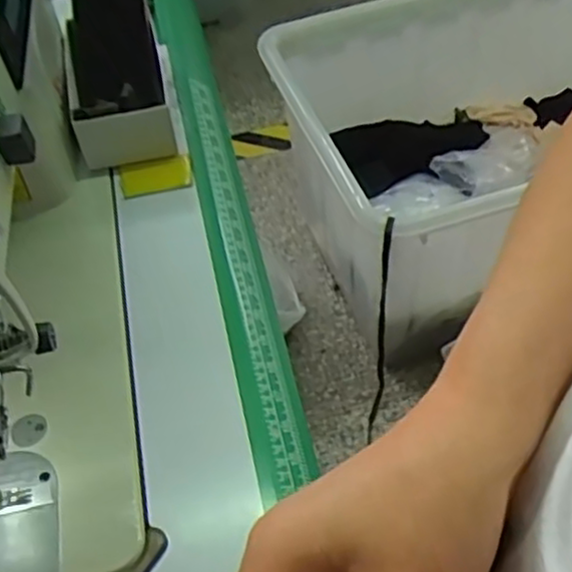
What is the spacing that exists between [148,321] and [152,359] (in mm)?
34

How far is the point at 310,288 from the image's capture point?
163.2 centimetres

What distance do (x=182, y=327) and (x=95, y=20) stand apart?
1.206ft

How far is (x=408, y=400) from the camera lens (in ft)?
4.667

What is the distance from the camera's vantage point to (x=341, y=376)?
1474 mm

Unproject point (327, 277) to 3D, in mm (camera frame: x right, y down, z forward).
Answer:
(94, -18, 1669)

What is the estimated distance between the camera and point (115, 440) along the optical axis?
0.546 metres

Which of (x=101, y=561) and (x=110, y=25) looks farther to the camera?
(x=110, y=25)

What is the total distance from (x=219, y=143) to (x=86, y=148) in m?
0.135

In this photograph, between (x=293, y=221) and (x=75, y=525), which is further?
(x=293, y=221)

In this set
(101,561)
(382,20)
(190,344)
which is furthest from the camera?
(382,20)

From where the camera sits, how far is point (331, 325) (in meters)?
1.554

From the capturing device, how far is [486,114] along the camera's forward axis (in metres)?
1.769

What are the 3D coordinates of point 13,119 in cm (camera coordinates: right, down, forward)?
(-17.1, -10.4, 46.1)

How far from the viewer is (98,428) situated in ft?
1.804

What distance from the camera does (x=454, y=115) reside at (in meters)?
1.751

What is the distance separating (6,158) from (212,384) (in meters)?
0.251

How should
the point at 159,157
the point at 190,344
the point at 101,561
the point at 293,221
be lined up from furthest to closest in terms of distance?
the point at 293,221 > the point at 159,157 > the point at 190,344 > the point at 101,561

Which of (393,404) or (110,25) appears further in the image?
(393,404)

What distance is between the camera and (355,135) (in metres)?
1.634

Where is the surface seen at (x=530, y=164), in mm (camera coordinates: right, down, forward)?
(532, -264, 1572)

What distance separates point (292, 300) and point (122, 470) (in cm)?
94.0

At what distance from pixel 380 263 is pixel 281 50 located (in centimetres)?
56.2
